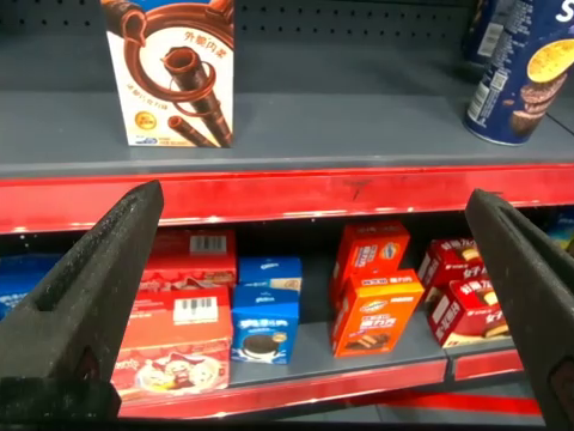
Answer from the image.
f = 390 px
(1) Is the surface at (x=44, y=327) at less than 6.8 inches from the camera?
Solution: yes
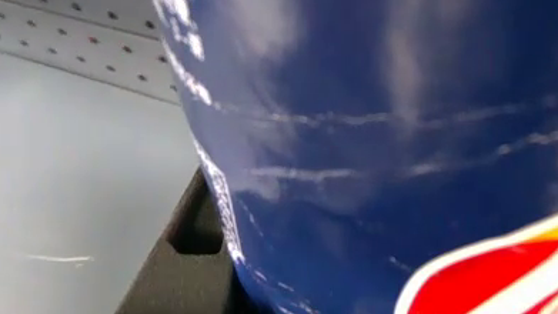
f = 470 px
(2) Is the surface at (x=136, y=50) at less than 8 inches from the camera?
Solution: no
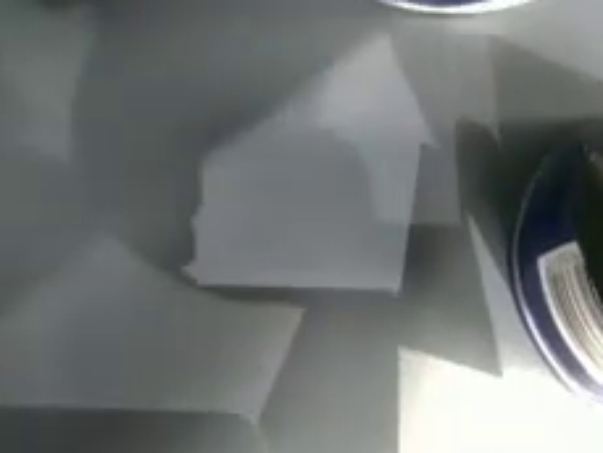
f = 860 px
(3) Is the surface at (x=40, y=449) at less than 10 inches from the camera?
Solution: yes
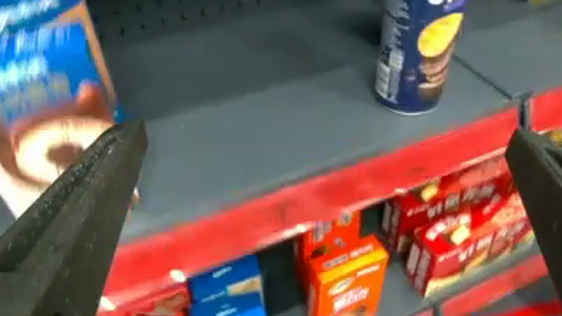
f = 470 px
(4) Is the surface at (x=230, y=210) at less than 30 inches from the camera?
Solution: yes
